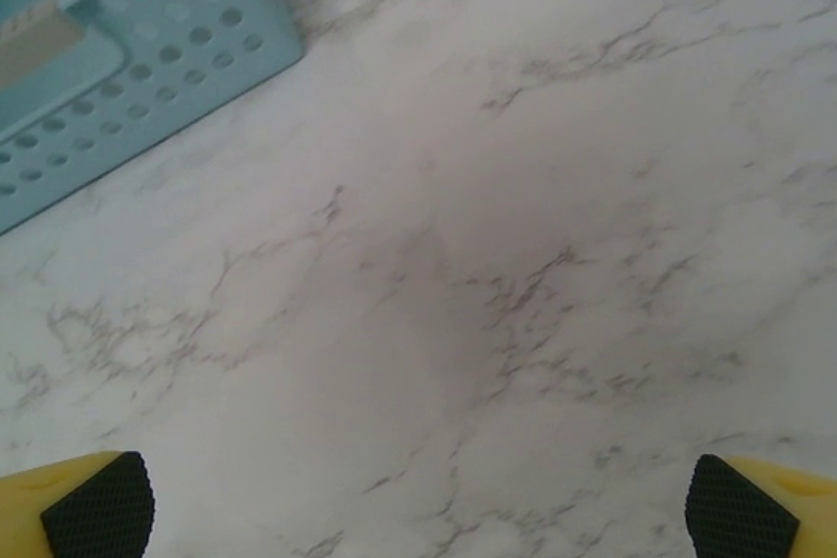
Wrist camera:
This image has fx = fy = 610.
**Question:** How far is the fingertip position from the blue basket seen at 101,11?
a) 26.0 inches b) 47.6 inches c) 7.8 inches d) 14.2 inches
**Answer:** c) 7.8 inches

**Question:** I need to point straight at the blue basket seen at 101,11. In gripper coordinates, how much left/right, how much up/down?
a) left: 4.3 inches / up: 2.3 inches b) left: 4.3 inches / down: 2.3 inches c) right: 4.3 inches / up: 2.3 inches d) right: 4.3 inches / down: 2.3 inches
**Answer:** a) left: 4.3 inches / up: 2.3 inches

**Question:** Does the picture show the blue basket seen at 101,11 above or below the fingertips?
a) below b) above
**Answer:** b) above

